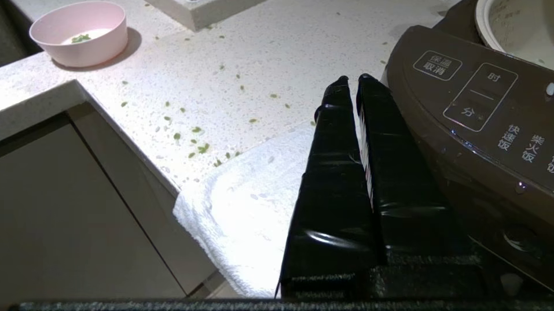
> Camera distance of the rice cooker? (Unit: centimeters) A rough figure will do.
roughly 17 cm
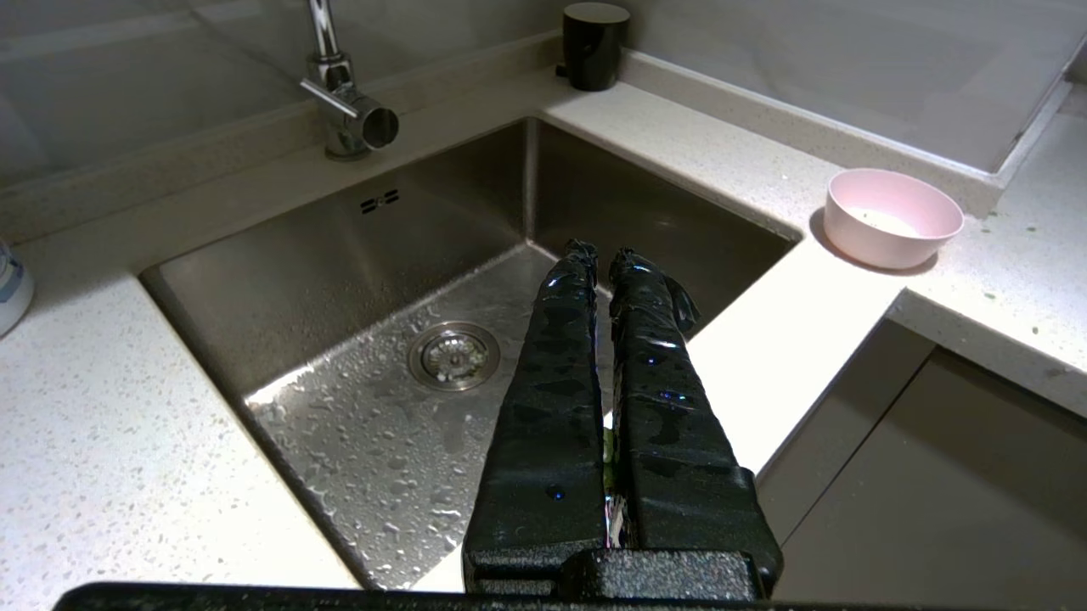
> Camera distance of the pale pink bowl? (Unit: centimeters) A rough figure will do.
roughly 56 cm
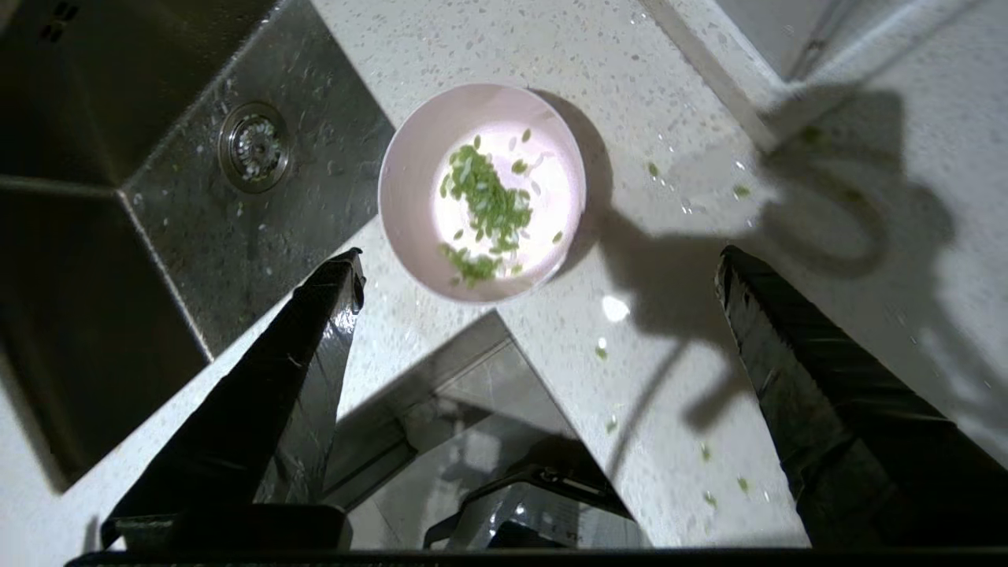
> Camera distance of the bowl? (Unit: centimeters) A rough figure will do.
roughly 28 cm
